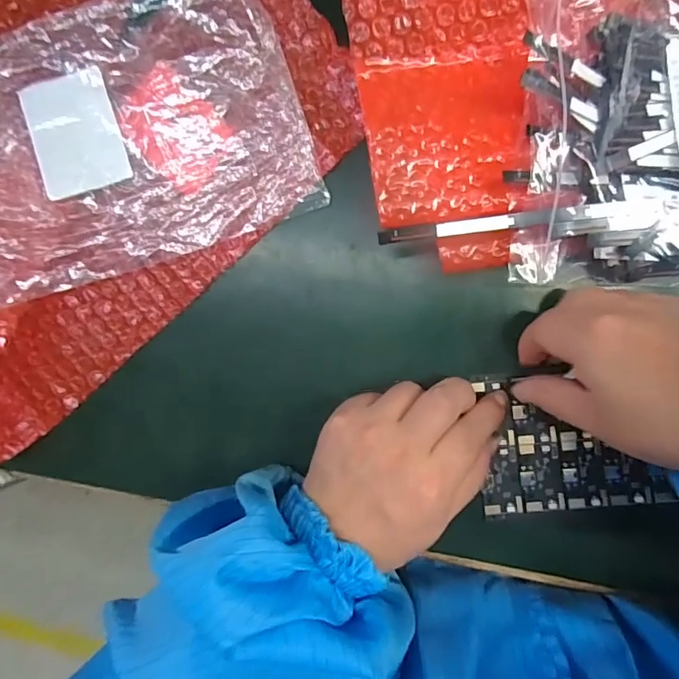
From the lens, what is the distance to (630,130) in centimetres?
22.5

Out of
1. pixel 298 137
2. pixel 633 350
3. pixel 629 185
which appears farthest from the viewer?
pixel 298 137

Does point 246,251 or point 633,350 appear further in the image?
point 246,251

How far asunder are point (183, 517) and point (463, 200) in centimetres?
20.8

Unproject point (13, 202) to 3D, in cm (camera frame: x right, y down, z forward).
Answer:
(-18.9, -8.2, 30.4)

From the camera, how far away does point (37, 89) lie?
299mm

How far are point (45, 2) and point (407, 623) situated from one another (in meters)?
0.404

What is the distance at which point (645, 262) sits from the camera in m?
0.234

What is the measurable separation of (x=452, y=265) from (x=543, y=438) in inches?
4.25

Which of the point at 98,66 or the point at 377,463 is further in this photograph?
the point at 98,66

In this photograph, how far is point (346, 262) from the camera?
281 millimetres

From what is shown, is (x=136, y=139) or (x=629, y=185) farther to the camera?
(x=136, y=139)

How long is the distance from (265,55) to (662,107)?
0.697 ft

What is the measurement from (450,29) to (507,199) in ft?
0.310

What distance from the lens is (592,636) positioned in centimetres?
23.3

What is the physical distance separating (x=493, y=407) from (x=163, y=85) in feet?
0.844

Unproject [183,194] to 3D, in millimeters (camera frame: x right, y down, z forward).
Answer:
(-89, -85, 292)

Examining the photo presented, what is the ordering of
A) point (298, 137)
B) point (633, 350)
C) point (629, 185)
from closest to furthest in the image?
point (633, 350)
point (629, 185)
point (298, 137)

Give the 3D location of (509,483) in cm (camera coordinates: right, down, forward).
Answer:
(9.4, 7.8, 27.2)

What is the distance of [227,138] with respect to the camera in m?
0.285

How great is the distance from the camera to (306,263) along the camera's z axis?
28.5cm

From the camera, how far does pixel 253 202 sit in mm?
284

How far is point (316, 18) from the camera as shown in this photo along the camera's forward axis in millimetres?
268
